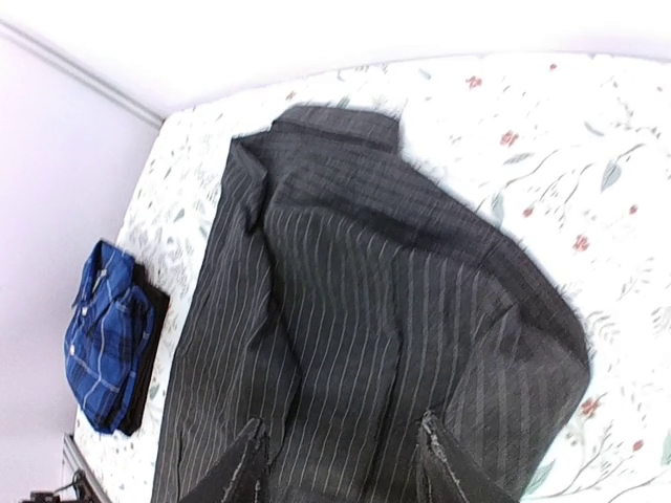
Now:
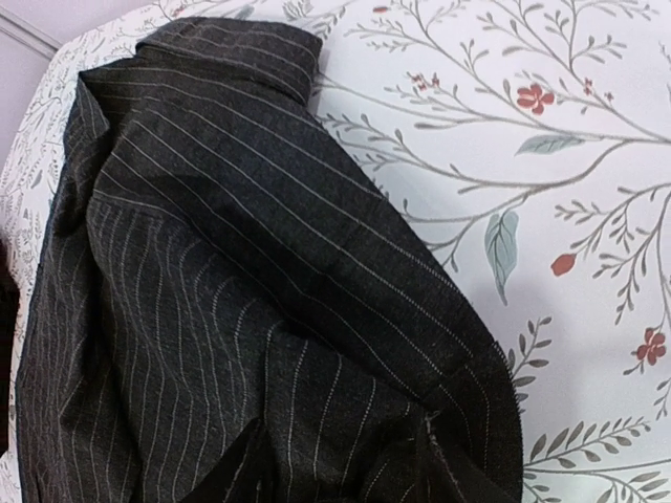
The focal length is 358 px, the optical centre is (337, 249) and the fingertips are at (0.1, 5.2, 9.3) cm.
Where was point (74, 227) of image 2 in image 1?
[252, 231]
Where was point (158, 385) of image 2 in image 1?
[320, 313]
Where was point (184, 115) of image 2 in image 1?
[325, 162]
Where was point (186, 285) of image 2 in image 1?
[351, 241]
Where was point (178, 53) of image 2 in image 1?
[310, 128]
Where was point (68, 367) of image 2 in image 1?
[252, 315]
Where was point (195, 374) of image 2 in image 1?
[351, 295]
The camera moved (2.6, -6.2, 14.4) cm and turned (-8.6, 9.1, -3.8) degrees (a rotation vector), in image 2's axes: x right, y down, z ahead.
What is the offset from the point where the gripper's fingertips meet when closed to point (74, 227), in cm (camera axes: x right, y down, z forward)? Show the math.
Match in image 1: (252, 231)
Lens distortion: too large to triangulate
Depth ≈ 17.4 cm
Right of the camera ≈ -15.7 cm
Down from the camera ≈ -1.3 cm
Offset = (right, down, depth) − fingertips = (-15.7, -1.3, 17.4) − (0.1, 5.2, 9.3) = (-15.8, -6.5, 8.1) cm
Would closing now pinch that exact spot? no
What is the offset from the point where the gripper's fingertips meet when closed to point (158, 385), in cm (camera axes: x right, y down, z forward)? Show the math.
Match in image 1: (320, 313)
Lens distortion: too large to triangulate
Depth ≈ 15.8 cm
Right of the camera ≈ -9.1 cm
Down from the camera ≈ 6.9 cm
Offset = (right, down, depth) − fingertips = (-9.1, 6.9, 15.8) − (0.1, 5.2, 9.3) = (-9.2, 1.7, 6.5) cm
Would closing now pinch that exact spot? no
